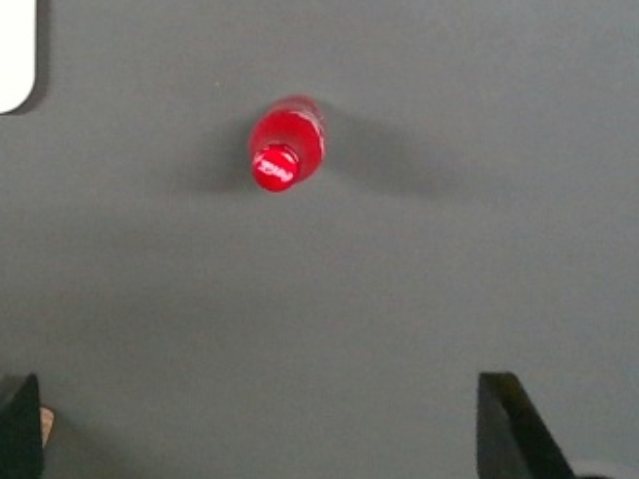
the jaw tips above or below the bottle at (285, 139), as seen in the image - below
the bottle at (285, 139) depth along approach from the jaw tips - 315 mm
